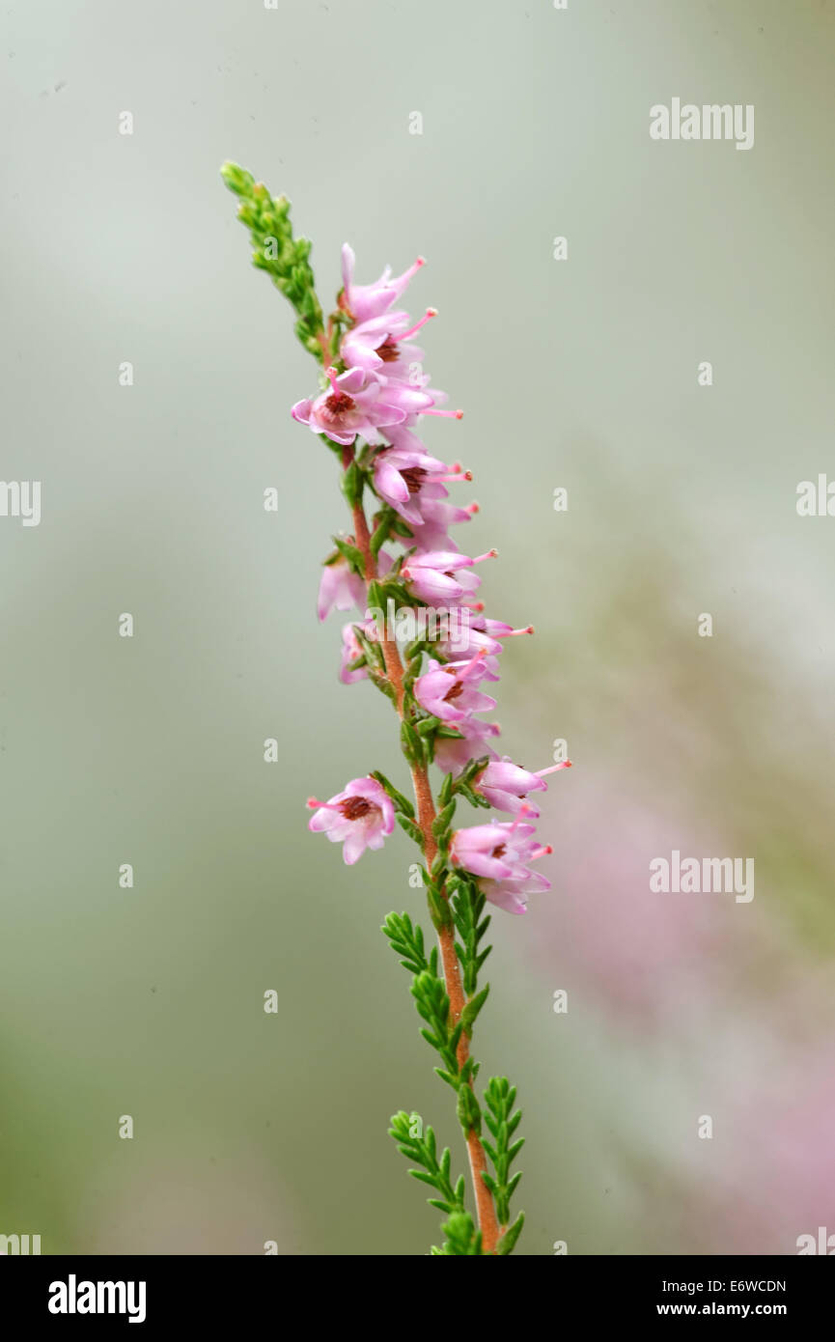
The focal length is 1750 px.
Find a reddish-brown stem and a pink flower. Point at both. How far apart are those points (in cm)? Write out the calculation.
Reddish-brown stem: at (430, 856), depth ≈ 7.4 cm
Pink flower: at (349, 408), depth ≈ 7.6 cm
Difference in the image plane ≈ 2.0 cm
Depth difference = 7.6 - 7.4 = 0.2 cm
Total distance = √(difference in the image plane² + depth difference²) = √(2.0² + 0.2²) = 2.0 cm
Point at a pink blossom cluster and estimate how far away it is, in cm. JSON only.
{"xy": [427, 578], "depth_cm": 7.4}
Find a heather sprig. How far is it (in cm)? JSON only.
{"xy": [415, 687], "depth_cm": 7.3}
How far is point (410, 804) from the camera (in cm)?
7.6
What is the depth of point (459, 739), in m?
0.075
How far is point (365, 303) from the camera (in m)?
0.079
